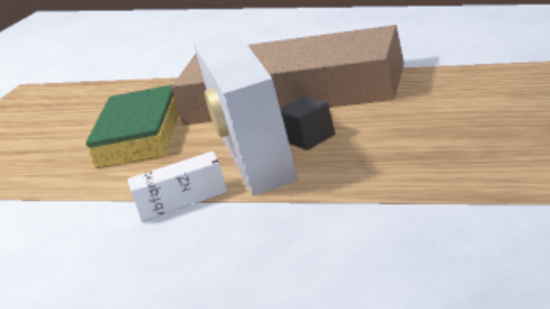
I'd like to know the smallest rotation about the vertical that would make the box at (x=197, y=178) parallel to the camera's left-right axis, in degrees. 14
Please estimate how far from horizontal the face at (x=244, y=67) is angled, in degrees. 0
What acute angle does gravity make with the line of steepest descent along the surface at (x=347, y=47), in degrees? 90
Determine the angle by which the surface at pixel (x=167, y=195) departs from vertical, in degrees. 0
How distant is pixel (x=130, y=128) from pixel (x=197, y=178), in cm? 12.6
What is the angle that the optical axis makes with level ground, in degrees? 26
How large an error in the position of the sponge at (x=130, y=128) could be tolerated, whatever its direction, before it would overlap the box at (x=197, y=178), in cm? 8.0
